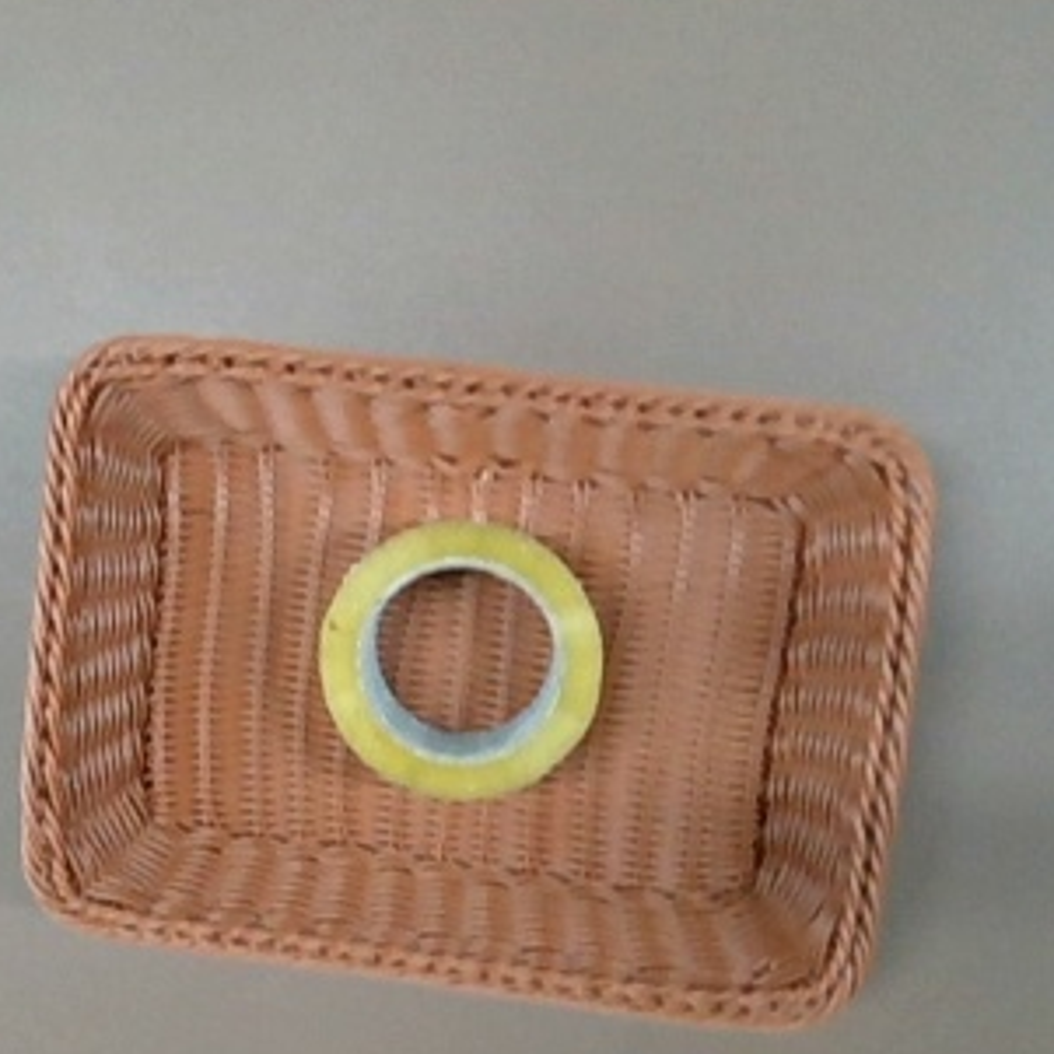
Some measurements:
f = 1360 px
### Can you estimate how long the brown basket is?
roughly 0.343 m

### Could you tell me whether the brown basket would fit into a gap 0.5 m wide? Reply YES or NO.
YES

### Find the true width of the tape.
roughly 0.111 m

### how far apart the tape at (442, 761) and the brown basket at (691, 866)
roughly 0.128 m

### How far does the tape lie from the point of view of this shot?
roughly 0.549 m

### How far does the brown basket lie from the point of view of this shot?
roughly 0.590 m

